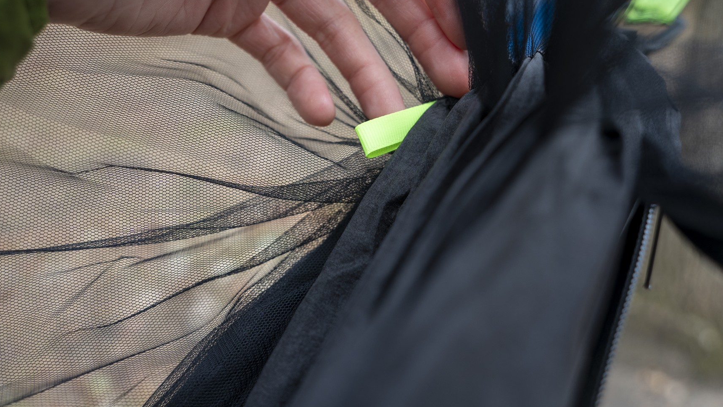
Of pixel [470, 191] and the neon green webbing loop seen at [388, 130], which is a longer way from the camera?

neon green webbing loop seen at [388, 130]

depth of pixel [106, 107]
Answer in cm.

28.4

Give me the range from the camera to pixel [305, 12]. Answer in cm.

33.1

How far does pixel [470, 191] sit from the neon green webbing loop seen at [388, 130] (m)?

0.073

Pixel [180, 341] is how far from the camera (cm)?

25.5

